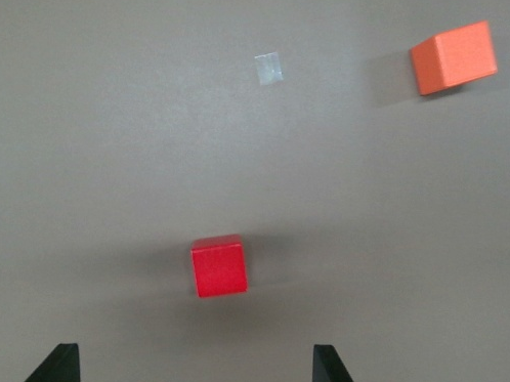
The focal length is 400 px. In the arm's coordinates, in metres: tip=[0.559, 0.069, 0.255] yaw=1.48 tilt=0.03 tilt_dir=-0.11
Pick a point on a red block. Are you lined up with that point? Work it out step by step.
Red block: at (217, 256)
Where the gripper would land: (212, 241)
Gap right in the image ~ 0.005 m
Gap up in the image ~ -0.012 m
Image right, in the arm's axes = (cos(yaw), sin(yaw)) = (cos(1.48), sin(1.48)) = (0.091, 0.996)
Image up, in the arm's axes = (-sin(yaw), cos(yaw)) = (-0.996, 0.091)
Move = gap right * image right + gap up * image up = 0.005 * (0.091, 0.996) + (-0.012) * (-0.996, 0.091) = (0.012, 0.004) m
Goal = tip + move = (0.559, 0.069) + (0.012, 0.004) = (0.571, 0.073) m
Length of the move = sqrt(0.012**2 + 0.004**2) = 0.013 m
Lined up (within 0.02 m)? 0.013 < 0.02, so yes
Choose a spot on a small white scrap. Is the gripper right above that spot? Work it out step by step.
Small white scrap: at (267, 64)
Where the gripper would land: (212, 241)
Gap right in the image ~ 0.058 m
Gap up in the image ~ 0.174 m
Image right, in the arm's axes = (cos(yaw), sin(yaw)) = (cos(1.48), sin(1.48)) = (0.091, 0.996)
Image up, in the arm's axes = (-sin(yaw), cos(yaw)) = (-0.996, 0.091)
Move = gap right * image right + gap up * image up = 0.058 * (0.091, 0.996) + 0.174 * (-0.996, 0.091) = (-0.168, 0.074) m
Goal = tip + move = (0.559, 0.069) + (-0.168, 0.074) = (0.391, 0.143) m
Length of the move = sqrt((-0.168)**2 + 0.074**2) = 0.184 m
Lined up (within 0.02 m)? 0.184 >= 0.02, so no
